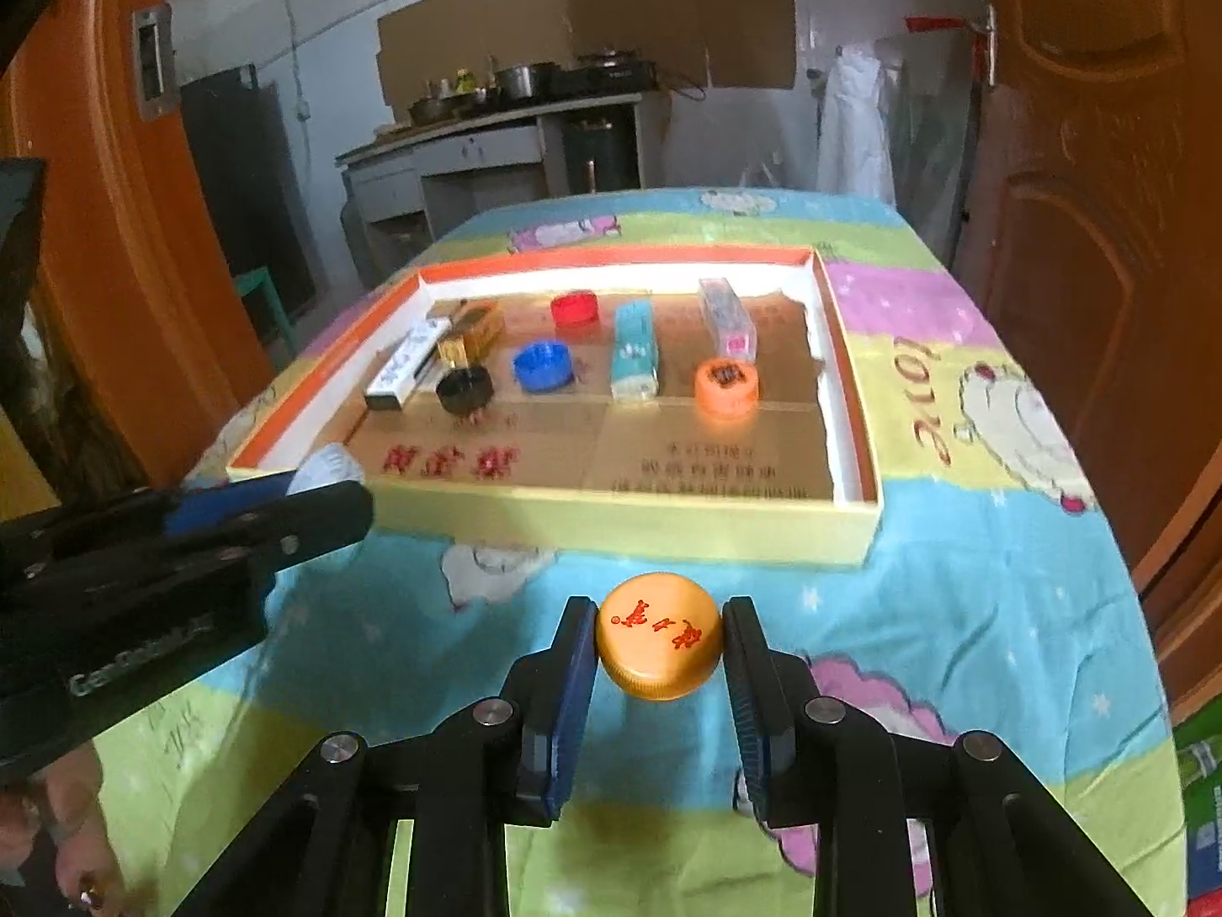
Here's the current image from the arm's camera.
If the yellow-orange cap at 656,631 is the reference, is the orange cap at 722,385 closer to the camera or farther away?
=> Farther.
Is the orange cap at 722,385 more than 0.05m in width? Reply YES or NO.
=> NO.
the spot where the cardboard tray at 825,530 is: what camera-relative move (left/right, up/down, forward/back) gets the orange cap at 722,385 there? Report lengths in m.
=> Right: 0.025m, then down: 0.059m, then back: 0.072m.
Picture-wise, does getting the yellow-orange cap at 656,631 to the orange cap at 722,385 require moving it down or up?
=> Up.
